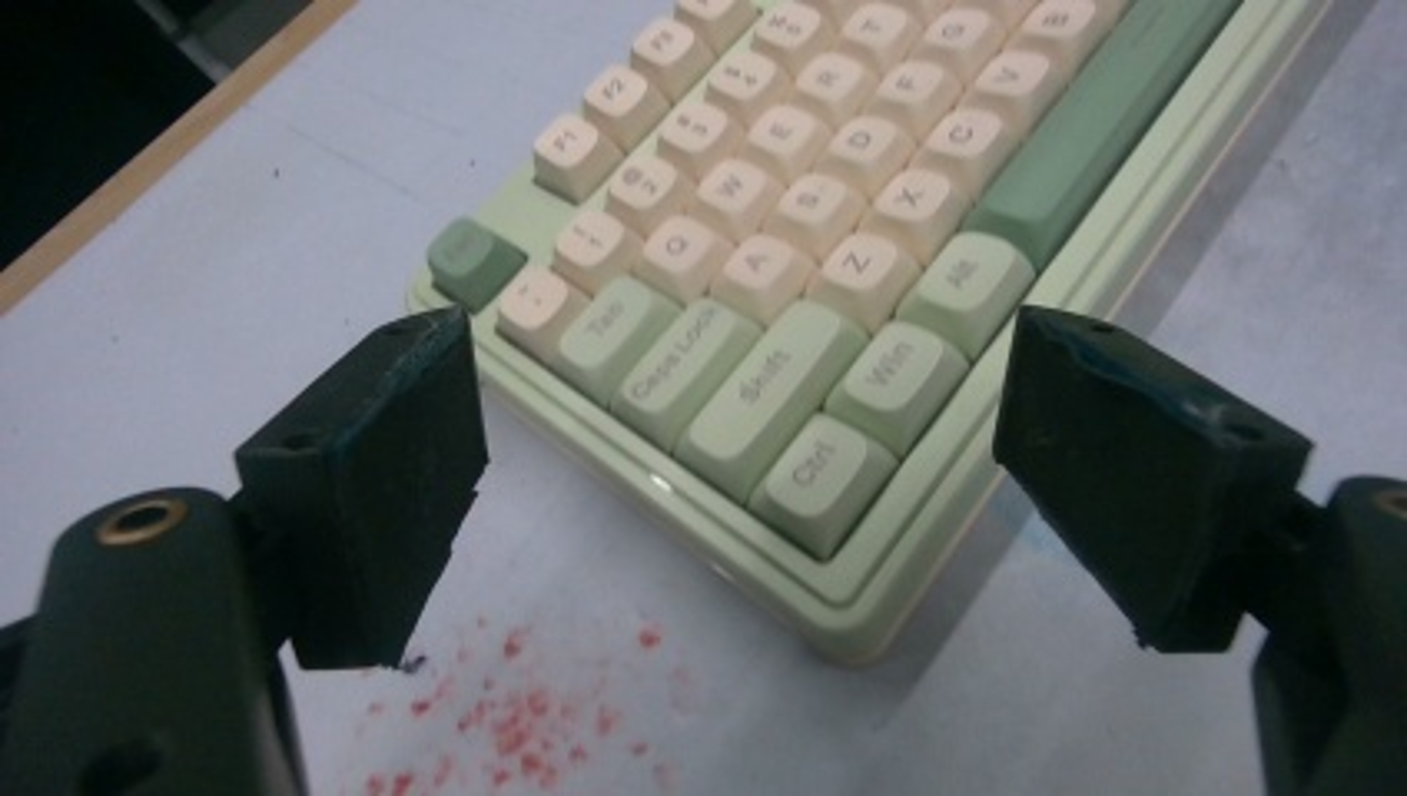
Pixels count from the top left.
The Ctrl key at (814, 495) doesn't move. Which direction in the frame, up or down, does the keyboard at (841, 174) have to travel to reach it? Format: JSON
Answer:
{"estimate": "down"}
In terms of width, is the Ctrl key at (814, 495) larger than 3.2 centimeters? Format: JSON
Answer:
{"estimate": false}
